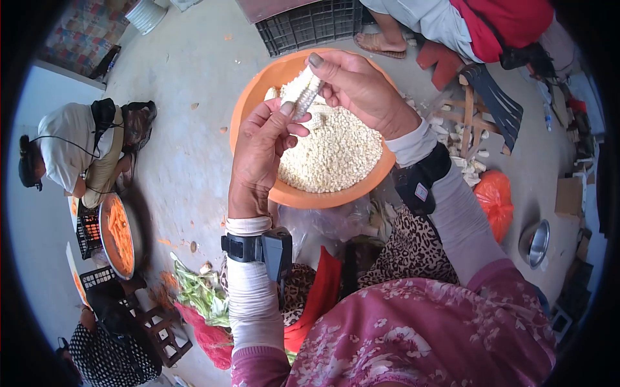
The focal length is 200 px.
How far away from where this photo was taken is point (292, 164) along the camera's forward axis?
0.61 meters

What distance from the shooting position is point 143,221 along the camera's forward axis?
0.82 meters

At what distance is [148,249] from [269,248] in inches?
43.85

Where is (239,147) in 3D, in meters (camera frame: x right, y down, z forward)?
(-0.084, -0.048, 0.220)

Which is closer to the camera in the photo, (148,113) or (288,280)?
(288,280)

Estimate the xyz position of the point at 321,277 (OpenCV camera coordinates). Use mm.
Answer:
(22, 198, 412)

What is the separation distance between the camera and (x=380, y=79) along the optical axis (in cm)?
17.8

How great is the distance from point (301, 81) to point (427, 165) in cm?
18.0

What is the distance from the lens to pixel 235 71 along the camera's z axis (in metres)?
0.76

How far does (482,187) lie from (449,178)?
656 millimetres

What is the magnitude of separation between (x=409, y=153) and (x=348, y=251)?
0.50m

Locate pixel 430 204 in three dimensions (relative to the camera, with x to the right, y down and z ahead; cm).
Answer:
(14.6, 2.0, 21.1)

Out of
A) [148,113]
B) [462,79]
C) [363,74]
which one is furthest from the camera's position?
[148,113]

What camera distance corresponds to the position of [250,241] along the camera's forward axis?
0.24m

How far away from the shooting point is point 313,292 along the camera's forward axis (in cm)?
36.7

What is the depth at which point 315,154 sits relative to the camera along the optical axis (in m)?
0.59

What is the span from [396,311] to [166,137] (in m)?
1.14

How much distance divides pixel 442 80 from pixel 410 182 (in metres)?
0.74

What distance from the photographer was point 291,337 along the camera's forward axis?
1.021 ft

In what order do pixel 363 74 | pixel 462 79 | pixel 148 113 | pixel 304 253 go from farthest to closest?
pixel 148 113
pixel 304 253
pixel 462 79
pixel 363 74

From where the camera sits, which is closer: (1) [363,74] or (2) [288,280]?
(1) [363,74]

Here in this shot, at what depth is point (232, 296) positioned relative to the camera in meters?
0.24
